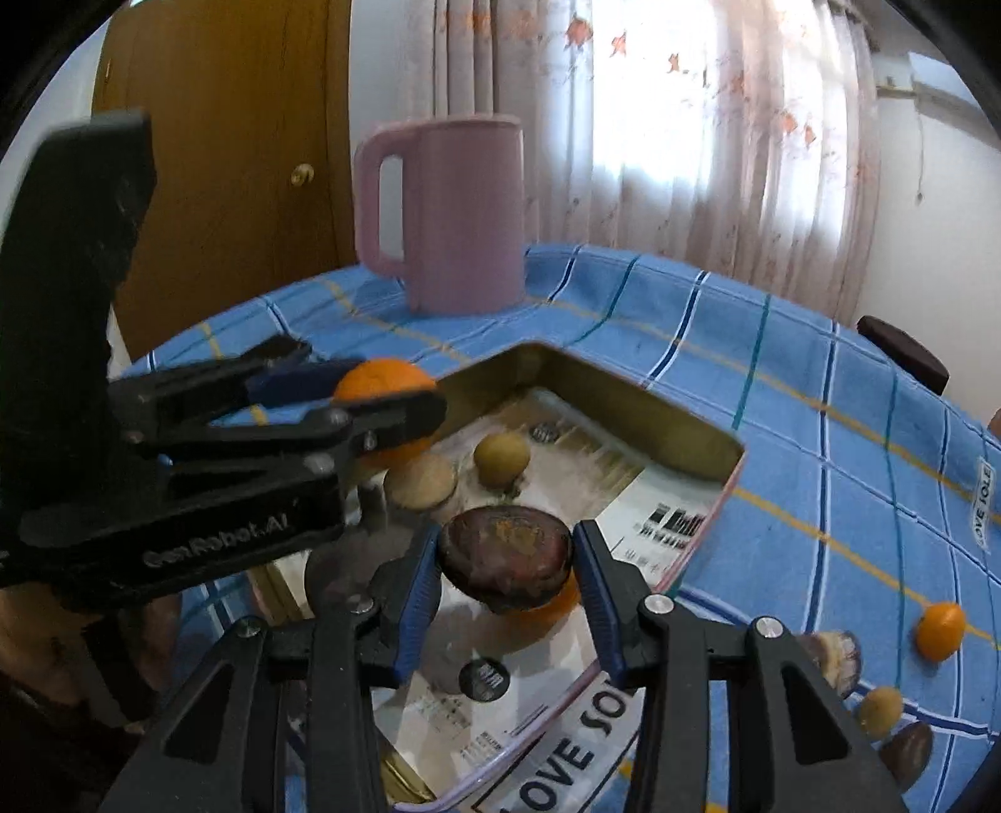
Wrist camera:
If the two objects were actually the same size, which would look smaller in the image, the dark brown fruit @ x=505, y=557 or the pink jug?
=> the pink jug
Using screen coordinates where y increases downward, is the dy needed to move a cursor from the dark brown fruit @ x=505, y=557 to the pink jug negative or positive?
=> negative
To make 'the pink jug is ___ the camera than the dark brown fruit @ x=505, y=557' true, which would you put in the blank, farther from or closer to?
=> farther from
